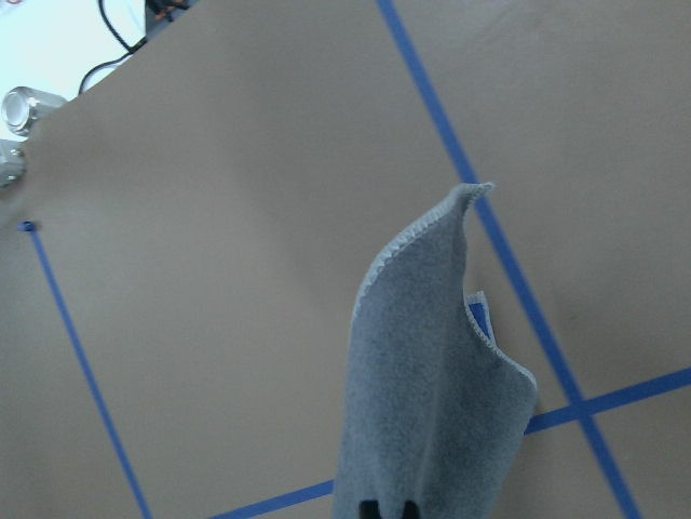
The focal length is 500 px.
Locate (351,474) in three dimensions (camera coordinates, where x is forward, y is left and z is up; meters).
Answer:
(0.174, -0.002, -0.075)

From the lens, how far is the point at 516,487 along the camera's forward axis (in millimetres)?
342

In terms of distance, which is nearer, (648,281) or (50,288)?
(648,281)

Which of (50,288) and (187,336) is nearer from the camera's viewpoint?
(187,336)

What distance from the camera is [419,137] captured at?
1.154ft

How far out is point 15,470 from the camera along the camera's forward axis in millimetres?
527

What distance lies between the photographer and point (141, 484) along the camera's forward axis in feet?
1.52

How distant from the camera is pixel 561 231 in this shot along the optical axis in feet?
1.06

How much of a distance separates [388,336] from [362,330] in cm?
1.1

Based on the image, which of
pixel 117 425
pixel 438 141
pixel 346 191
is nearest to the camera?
pixel 438 141

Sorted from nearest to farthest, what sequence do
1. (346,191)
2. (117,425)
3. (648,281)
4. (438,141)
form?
(648,281) → (438,141) → (346,191) → (117,425)

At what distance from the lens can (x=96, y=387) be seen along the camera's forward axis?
0.48 metres

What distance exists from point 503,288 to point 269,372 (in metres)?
0.20

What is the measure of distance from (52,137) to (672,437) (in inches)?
21.95

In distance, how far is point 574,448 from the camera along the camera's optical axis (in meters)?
0.33

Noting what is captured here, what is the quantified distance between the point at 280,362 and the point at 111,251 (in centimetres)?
19.4

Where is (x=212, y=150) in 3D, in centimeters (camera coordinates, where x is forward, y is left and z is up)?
(41.4, 11.2, 8.9)

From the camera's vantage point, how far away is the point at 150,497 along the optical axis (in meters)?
0.46

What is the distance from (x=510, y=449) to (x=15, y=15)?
0.74 metres

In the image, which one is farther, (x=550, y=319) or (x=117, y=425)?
(x=117, y=425)

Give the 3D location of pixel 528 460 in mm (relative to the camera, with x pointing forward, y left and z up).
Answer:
(338, -123, -137)

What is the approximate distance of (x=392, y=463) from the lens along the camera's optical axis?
0.520 ft

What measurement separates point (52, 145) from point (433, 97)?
0.36 metres
